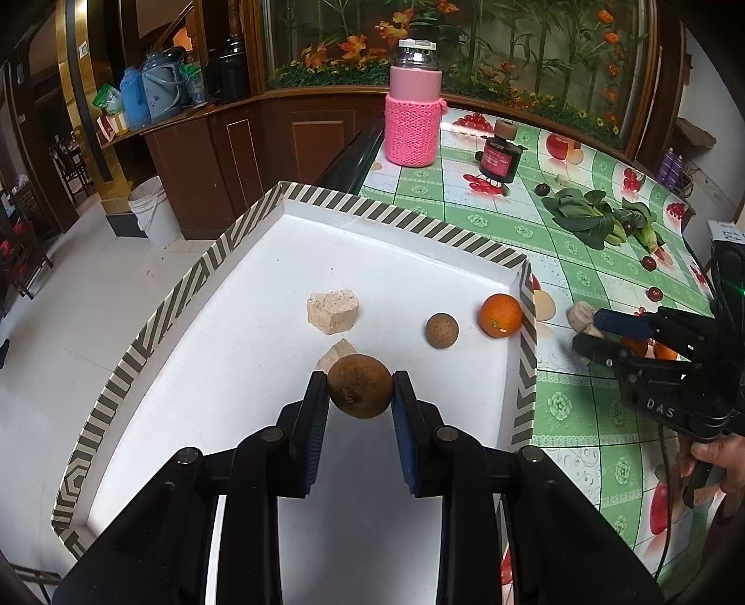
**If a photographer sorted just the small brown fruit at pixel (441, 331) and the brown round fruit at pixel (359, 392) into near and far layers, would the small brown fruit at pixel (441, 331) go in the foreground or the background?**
the background

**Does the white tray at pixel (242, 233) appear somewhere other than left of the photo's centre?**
no

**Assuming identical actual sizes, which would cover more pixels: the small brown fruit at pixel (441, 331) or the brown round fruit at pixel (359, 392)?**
the brown round fruit

